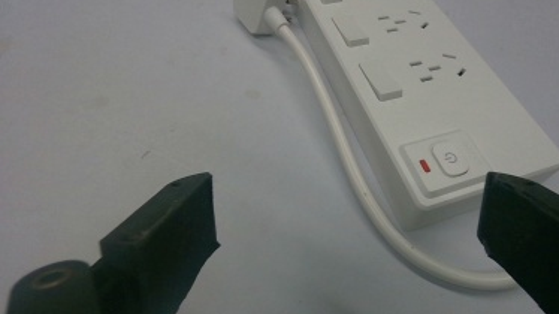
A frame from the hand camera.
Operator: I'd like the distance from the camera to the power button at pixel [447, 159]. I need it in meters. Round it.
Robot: 0.15m.
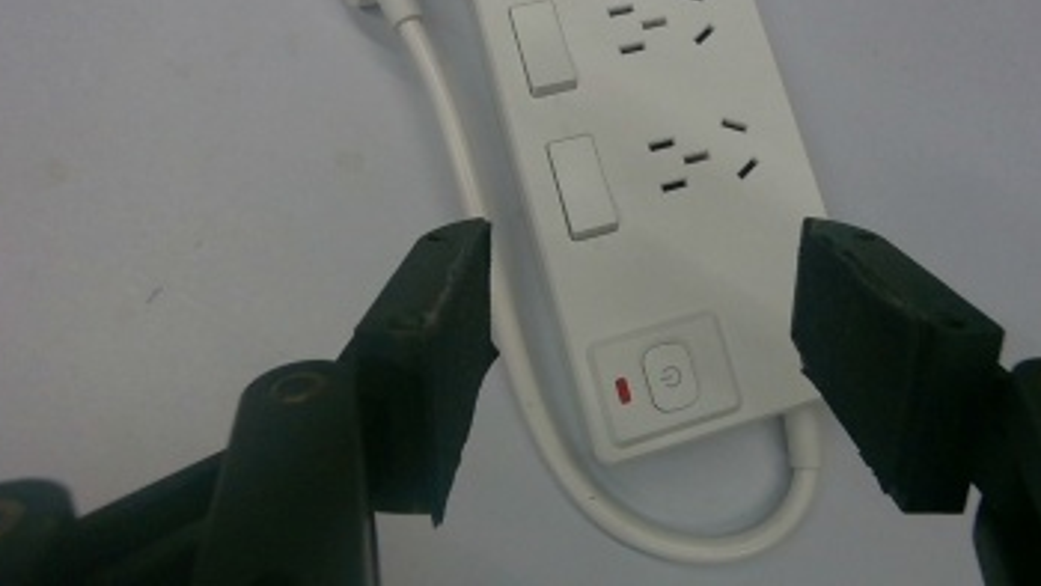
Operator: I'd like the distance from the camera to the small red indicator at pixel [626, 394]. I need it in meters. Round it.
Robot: 0.18m.
